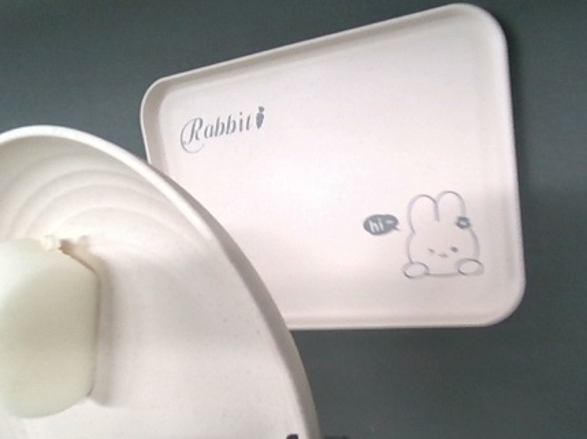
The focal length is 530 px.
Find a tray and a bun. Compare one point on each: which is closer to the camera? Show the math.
Tray: at (352, 163), depth ≈ 40.7 cm
Bun: at (22, 326), depth ≈ 17.8 cm
Comparison: 17.8 < 40.7
Answer: bun
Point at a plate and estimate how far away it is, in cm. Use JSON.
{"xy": [174, 342], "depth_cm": 18.2}
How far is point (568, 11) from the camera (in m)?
0.334
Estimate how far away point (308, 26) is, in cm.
39.6
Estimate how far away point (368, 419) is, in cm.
45.5
